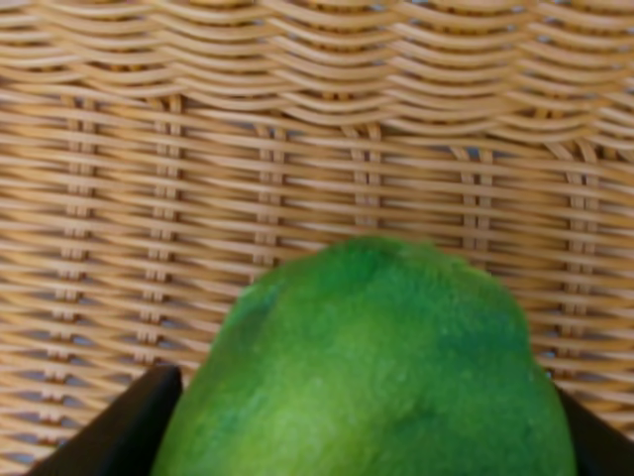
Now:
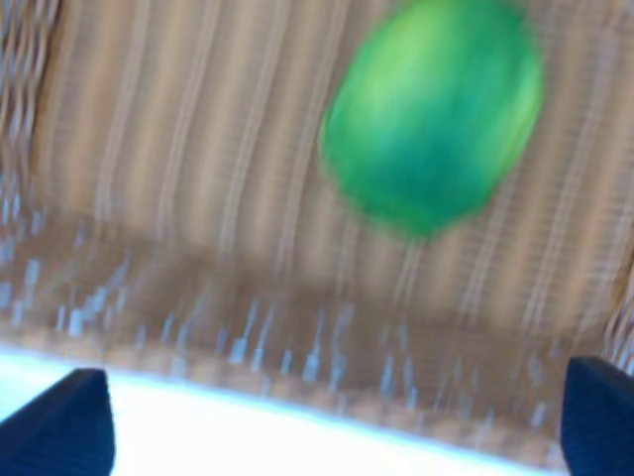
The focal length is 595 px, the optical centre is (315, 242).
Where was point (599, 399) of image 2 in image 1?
on the gripper
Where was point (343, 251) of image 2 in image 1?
out of view
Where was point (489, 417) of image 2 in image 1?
out of view
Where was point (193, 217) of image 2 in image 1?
out of view
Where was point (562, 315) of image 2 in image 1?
out of view
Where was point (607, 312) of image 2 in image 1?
out of view
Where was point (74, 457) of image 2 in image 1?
on the gripper
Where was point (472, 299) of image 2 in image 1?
out of view
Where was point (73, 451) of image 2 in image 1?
on the gripper
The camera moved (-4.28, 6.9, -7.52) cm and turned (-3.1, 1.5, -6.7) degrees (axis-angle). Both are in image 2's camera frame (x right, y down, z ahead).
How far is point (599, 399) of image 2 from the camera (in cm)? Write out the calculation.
Same point in image 1: it moves with the camera, so can't triangulate
Estimated depth ~ 10.3 cm
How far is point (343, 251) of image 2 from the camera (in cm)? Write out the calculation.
Same point in image 1: out of view, so can't triangulate
Estimated depth ~ 23.5 cm
